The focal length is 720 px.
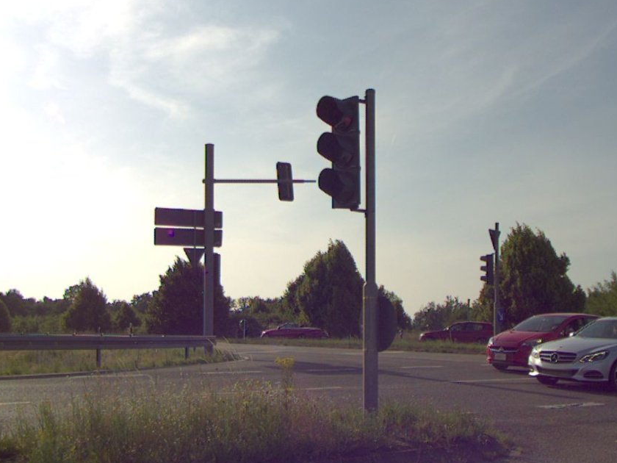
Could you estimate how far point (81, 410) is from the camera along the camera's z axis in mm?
5700

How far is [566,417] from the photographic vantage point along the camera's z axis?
9939 millimetres

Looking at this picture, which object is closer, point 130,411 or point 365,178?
point 130,411

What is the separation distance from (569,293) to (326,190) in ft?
143

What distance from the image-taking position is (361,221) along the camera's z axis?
26.2ft

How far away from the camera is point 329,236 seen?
58.5 metres

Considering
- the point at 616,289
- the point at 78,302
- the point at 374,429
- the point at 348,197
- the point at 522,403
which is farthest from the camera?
the point at 78,302

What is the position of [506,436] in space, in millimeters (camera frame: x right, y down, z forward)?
(2221, 2224, 8227)

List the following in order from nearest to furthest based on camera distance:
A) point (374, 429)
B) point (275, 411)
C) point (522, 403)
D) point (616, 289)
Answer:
point (275, 411)
point (374, 429)
point (522, 403)
point (616, 289)

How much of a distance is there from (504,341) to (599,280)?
58486mm

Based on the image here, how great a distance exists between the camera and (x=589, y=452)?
301 inches

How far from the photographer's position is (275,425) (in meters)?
6.75

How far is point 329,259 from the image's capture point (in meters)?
56.5

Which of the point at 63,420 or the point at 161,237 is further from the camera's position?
the point at 161,237

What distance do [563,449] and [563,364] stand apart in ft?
26.4

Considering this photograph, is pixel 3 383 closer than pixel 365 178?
No

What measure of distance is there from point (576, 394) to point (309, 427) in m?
7.42

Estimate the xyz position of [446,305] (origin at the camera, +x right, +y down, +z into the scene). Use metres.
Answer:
(13.56, 7.14, 73.16)

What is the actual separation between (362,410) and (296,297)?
49771 millimetres

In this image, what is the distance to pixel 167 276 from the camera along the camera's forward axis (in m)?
63.9

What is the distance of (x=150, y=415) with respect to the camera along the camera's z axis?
5.85m

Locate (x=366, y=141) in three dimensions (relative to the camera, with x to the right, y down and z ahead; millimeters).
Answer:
(611, -930, 8111)

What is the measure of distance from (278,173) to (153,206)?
489 cm
